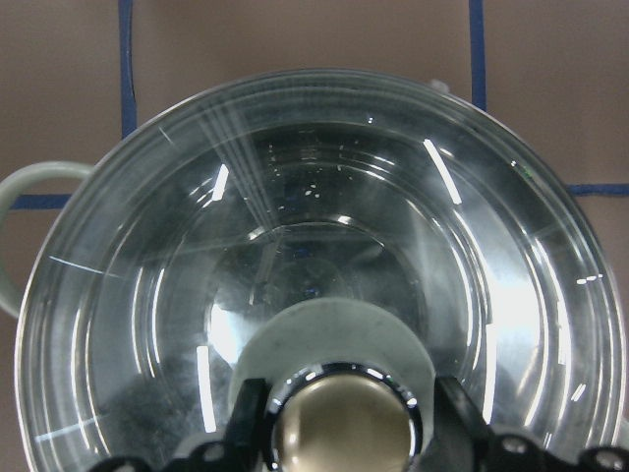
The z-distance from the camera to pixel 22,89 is twelve inches.
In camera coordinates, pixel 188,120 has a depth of seven inches.
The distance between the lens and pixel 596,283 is seven inches.
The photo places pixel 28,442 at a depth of seven inches.
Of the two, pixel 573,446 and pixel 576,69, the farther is pixel 576,69.
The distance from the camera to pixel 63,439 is seven inches.
